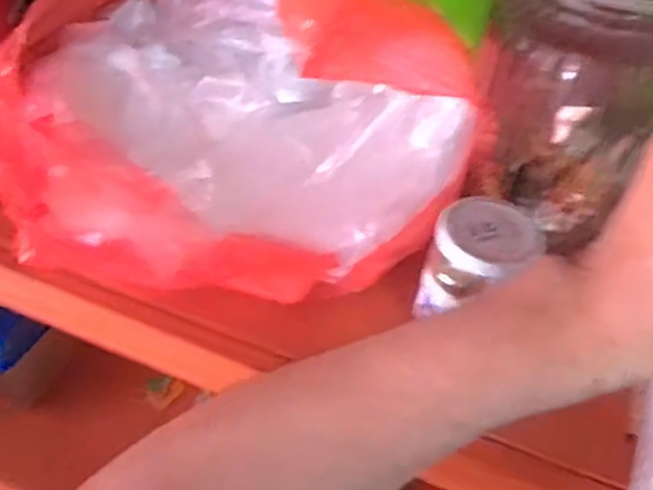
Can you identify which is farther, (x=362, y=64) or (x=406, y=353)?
(x=362, y=64)

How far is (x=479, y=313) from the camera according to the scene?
11.24 inches

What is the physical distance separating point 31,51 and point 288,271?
8.24 inches

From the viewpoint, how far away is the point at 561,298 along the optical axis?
0.880ft

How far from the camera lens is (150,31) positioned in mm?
496

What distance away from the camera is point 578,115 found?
415 mm

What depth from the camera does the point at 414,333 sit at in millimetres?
299

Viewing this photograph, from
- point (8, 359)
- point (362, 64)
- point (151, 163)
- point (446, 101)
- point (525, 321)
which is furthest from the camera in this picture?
point (8, 359)

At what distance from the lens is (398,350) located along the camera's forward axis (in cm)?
29.8

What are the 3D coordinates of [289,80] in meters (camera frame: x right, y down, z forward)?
(-0.026, -0.113, 0.485)

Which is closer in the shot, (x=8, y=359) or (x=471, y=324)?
(x=471, y=324)

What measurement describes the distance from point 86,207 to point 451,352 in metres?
0.24

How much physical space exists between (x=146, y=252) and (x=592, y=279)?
0.815 ft

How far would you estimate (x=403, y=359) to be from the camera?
0.964ft

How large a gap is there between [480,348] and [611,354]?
4.7 cm

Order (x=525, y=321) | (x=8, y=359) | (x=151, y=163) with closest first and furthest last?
(x=525, y=321)
(x=151, y=163)
(x=8, y=359)

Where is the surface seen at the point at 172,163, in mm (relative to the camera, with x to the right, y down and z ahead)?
(-97, -51, 443)

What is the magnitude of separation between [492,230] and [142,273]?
0.649 feet

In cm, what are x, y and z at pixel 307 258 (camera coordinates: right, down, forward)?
(-1.2, 0.8, 43.2)

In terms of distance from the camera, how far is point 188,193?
41.9cm

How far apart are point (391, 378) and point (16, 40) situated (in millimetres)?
306

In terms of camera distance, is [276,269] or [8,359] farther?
[8,359]

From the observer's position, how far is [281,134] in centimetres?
47.3
